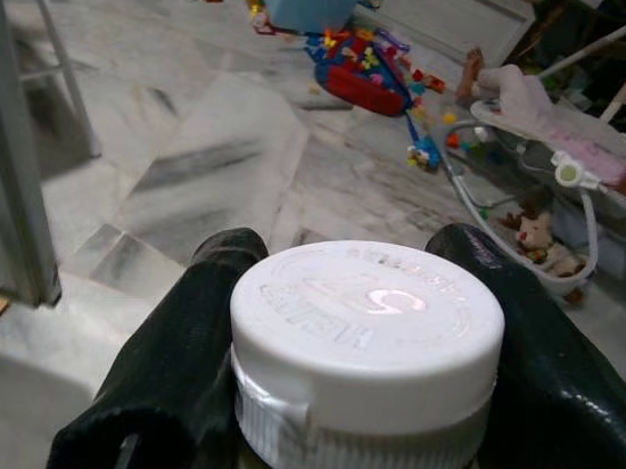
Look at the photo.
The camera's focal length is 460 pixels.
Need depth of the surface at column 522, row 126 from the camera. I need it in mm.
1200
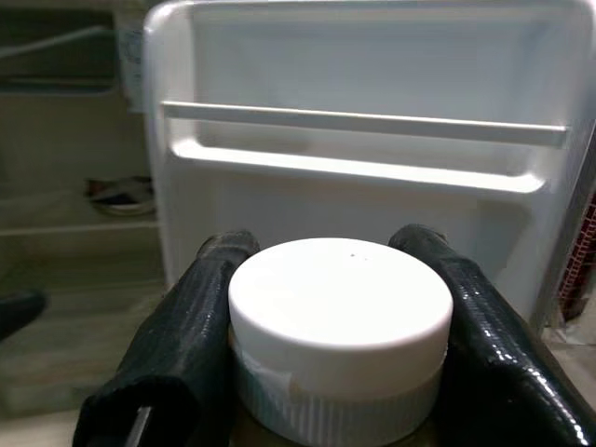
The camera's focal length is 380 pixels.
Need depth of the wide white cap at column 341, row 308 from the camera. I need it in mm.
60
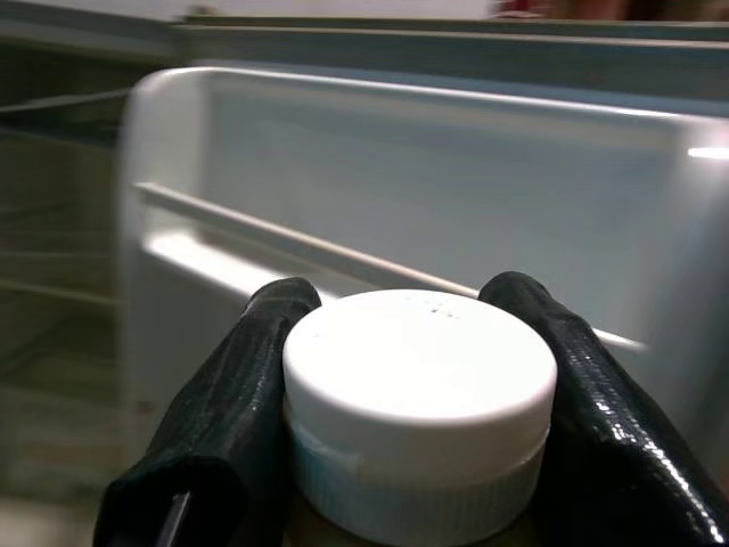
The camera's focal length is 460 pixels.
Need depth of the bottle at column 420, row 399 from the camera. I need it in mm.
56
